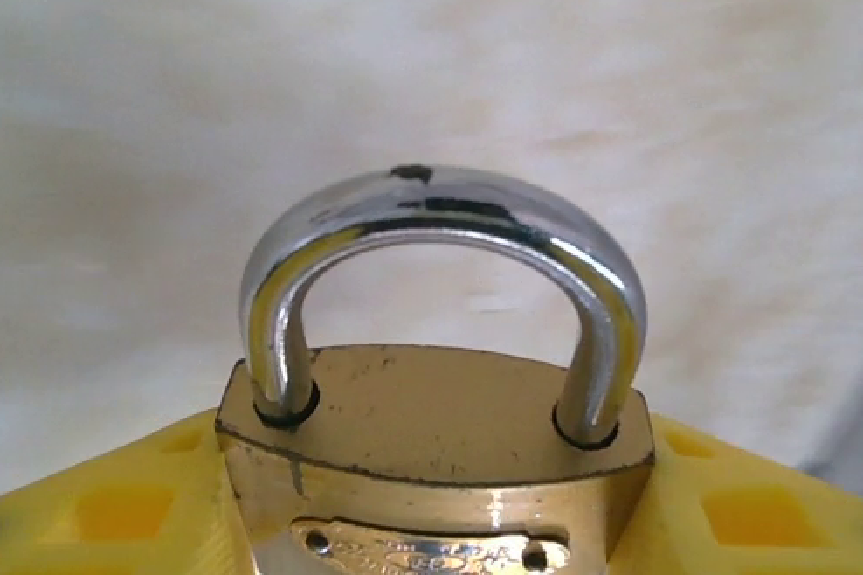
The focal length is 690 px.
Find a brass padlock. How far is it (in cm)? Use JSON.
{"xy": [421, 478], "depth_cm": 7.0}
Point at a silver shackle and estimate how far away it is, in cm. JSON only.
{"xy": [409, 205], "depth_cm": 6.5}
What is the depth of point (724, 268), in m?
0.26
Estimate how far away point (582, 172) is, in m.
0.18
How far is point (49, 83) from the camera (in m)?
0.09
